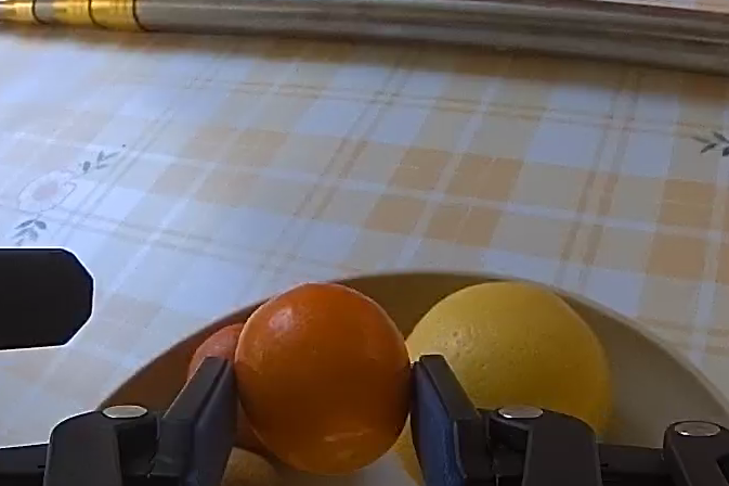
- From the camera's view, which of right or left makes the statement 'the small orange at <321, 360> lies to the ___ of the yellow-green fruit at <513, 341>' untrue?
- Right
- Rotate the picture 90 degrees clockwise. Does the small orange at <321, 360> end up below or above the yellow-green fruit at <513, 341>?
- Above
